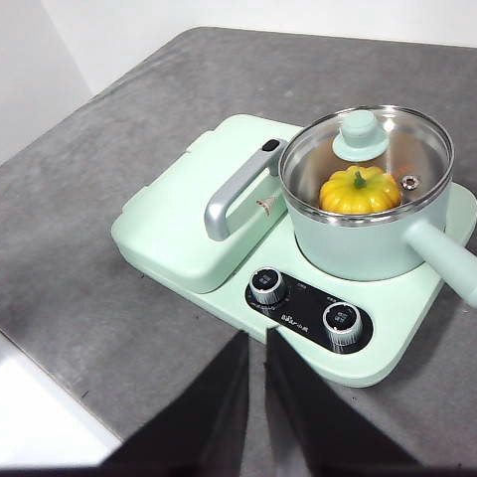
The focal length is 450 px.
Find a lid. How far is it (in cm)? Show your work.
Location: (367, 149)
Edge pixels: (282, 177), (453, 152)
Size in pixels = √((453 − 282)² + (177 − 152)²) = 173 px
Actual size ≈ 15.4 cm
Depth = focal length × actual size / size in pixels = 450 × 15.4 / 173 = 40.1 cm
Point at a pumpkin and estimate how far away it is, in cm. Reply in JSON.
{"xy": [359, 192], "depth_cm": 44.1}
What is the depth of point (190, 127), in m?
0.804
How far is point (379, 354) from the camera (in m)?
0.382
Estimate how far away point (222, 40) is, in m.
1.019
